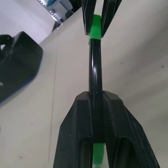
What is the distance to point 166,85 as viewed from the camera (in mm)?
176

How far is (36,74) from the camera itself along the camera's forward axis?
0.496 metres

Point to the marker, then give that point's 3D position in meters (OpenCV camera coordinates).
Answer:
(95,73), at (0.008, -0.007, 0.101)

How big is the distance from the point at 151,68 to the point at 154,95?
46 mm

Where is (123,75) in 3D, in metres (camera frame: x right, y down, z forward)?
(0.066, -0.014, 0.229)

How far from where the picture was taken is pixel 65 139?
6.1cm

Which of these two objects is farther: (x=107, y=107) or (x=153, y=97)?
(x=153, y=97)

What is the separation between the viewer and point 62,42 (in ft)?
1.669

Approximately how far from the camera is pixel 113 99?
8.0cm

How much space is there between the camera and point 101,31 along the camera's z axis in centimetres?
12.5

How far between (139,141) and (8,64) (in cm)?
47.4

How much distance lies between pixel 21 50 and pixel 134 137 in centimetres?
49.5

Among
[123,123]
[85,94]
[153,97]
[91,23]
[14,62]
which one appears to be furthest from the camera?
[14,62]

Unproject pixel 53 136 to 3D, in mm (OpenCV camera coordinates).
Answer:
(-58, 100, 261)

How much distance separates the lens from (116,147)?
0.061m

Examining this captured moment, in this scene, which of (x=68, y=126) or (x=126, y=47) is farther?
(x=126, y=47)

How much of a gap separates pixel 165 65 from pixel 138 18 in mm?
151

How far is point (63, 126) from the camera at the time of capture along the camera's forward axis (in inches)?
2.69
